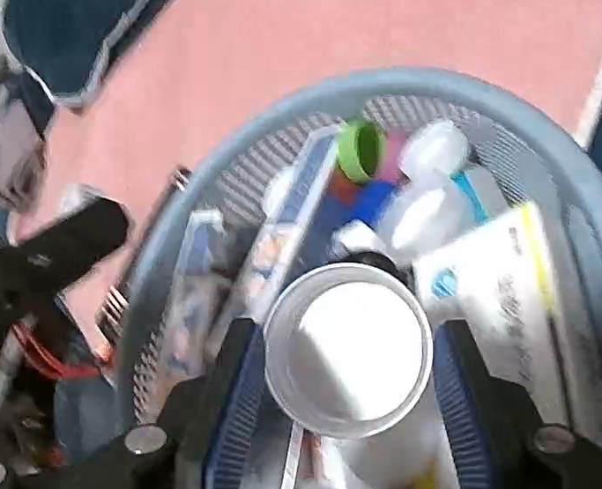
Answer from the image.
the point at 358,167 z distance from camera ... 244 mm
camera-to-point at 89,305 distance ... 476 mm
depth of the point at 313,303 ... 136 mm
